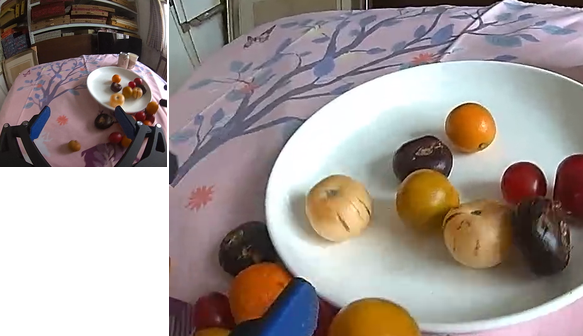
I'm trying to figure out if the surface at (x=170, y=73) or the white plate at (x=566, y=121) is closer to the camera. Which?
the white plate at (x=566, y=121)
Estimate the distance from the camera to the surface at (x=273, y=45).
about 585 mm
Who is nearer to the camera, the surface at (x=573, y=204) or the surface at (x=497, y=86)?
the surface at (x=573, y=204)
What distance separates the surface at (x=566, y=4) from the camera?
about 917 mm
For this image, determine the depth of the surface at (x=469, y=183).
about 261 mm
